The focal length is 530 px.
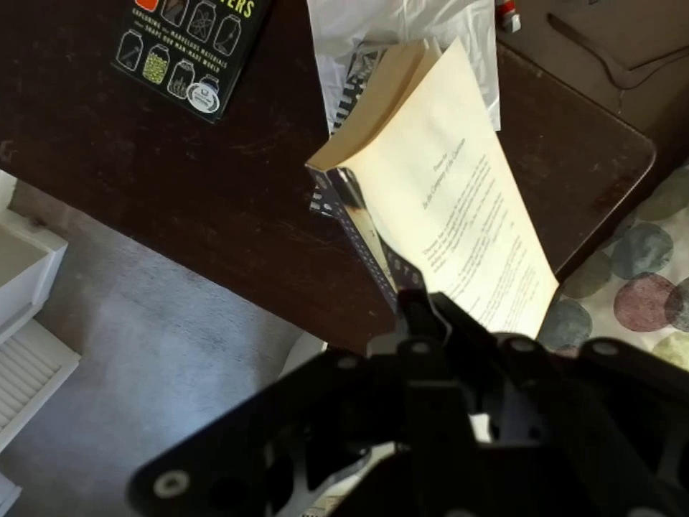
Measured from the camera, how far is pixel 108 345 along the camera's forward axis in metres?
2.081

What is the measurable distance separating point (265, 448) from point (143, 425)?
243.3 cm

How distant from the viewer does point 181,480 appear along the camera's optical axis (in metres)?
0.085

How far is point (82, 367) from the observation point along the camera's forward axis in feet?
7.071

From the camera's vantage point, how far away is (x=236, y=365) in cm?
203.2

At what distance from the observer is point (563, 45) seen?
1.324m

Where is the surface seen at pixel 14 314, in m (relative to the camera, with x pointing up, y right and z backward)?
(-0.203, -1.186, -1.874)

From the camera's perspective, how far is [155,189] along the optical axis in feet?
2.447

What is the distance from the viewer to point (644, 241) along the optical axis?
124.3cm

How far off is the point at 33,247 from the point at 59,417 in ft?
3.065

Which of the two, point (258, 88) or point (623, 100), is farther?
point (623, 100)

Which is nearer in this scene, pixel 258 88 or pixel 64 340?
pixel 258 88

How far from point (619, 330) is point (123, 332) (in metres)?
1.707

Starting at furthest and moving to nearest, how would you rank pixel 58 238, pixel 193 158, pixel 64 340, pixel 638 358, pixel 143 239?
pixel 64 340 > pixel 58 238 > pixel 143 239 > pixel 193 158 > pixel 638 358

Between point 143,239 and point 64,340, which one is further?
point 64,340

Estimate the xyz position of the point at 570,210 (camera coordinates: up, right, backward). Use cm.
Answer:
(6.4, 29.6, -69.8)

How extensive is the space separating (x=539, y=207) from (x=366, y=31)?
0.317 meters

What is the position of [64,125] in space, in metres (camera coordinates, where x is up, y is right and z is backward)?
(0.183, -0.385, -0.719)

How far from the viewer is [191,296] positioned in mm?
1915

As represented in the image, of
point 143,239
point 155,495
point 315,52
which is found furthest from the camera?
point 143,239

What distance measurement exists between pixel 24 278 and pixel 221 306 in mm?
653

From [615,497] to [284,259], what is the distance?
27.93 inches

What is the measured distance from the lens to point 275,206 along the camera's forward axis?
73.3 cm
